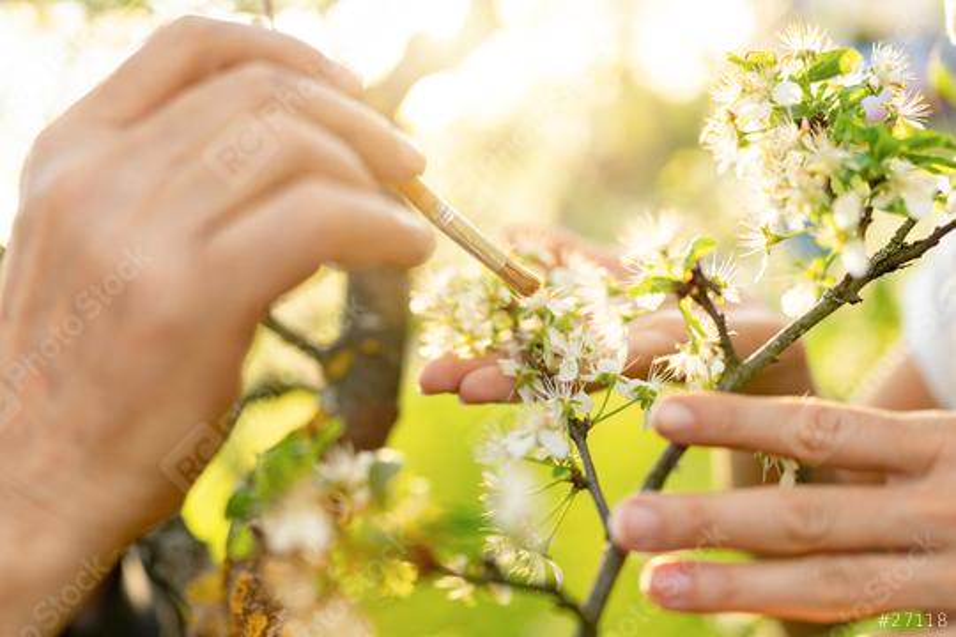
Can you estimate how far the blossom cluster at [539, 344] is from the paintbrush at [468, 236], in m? 0.039 metres
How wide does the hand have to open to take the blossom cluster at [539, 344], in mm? 59 millimetres
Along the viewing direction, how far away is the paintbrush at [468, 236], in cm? 39.0 centimetres
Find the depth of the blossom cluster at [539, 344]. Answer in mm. 405 millimetres
